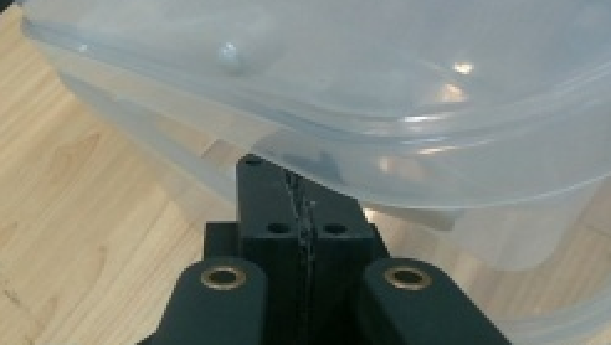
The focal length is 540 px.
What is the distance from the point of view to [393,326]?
68mm

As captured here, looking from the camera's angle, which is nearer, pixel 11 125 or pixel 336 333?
pixel 336 333

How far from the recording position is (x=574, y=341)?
7.68 inches

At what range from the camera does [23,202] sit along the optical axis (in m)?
0.282

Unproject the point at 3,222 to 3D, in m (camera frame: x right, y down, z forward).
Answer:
(-0.164, 0.027, 0.276)

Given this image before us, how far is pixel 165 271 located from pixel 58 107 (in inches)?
5.80

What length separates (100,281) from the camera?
243 mm

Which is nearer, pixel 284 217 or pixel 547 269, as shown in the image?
pixel 284 217

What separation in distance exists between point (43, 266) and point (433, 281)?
0.761 feet

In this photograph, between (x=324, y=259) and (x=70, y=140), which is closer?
(x=324, y=259)

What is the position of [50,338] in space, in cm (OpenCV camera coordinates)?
(-11.6, 7.6, 23.0)

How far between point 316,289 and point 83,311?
187 mm

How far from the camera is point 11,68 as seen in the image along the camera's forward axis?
0.355m

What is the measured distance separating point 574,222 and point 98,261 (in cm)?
20.8

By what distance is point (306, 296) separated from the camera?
3.51 inches

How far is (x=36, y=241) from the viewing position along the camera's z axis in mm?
264

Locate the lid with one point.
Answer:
[413,40]

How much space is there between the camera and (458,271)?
8.51 inches
